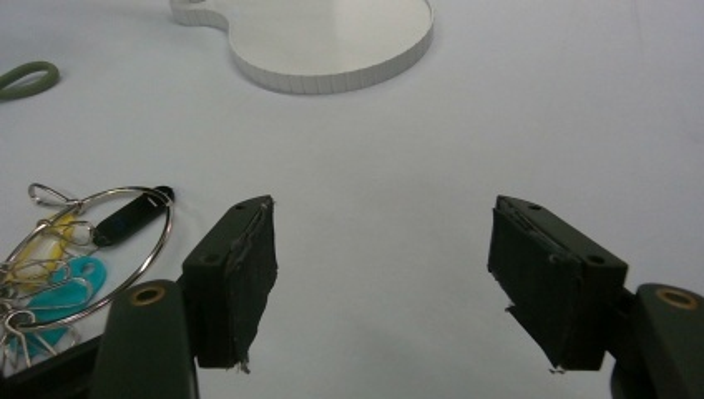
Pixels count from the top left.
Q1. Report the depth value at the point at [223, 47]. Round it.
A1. 31 cm.

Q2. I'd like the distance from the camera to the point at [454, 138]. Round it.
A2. 22 cm.

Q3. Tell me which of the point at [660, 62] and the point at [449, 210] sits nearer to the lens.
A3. The point at [449, 210].

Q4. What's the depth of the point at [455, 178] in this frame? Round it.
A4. 20 cm.

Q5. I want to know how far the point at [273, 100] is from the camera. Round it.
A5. 26 cm.

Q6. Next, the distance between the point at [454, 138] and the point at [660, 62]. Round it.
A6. 17 cm.

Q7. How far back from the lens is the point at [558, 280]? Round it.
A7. 7 cm.

